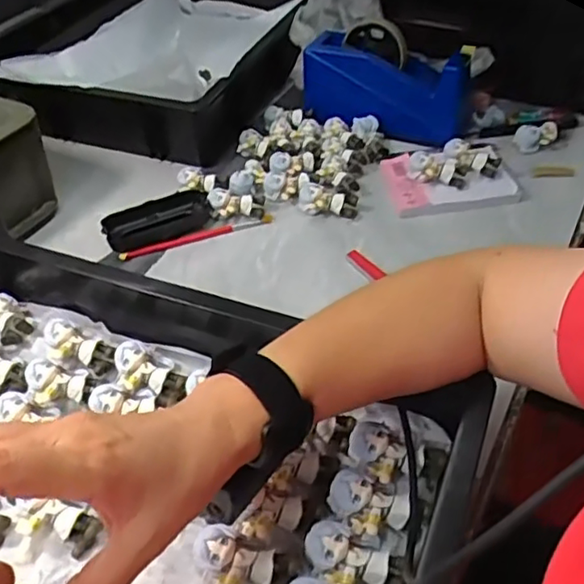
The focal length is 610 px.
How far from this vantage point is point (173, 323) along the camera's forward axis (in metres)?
0.509

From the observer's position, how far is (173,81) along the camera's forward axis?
62.9cm

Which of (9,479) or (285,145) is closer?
(9,479)

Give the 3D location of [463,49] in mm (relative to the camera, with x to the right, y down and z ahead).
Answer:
(165, -234, 594)

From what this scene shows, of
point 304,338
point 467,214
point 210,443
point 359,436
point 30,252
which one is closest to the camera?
point 210,443

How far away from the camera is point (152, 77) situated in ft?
2.089

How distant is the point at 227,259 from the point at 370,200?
0.526 feet

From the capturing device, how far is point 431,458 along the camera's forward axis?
0.408m

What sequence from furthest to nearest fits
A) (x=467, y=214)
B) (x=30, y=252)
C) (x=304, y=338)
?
(x=467, y=214), (x=30, y=252), (x=304, y=338)

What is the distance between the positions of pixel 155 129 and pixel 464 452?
19.28 inches

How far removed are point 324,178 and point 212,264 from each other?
151 millimetres

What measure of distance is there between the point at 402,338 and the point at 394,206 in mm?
303

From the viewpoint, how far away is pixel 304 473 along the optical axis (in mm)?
410

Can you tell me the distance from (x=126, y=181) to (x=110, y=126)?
6.5cm

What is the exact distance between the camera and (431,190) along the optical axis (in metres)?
0.611

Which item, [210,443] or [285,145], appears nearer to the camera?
[210,443]

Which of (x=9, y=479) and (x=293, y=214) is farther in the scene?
(x=293, y=214)

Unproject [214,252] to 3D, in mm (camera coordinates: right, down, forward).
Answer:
(-79, -40, 620)

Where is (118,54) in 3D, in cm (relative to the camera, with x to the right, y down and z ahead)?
(-22.9, -31.5, 81.5)

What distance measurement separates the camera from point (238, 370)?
13.35 inches

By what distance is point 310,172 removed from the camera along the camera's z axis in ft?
2.168

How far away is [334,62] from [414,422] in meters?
0.400

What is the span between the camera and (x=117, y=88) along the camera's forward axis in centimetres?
65.7
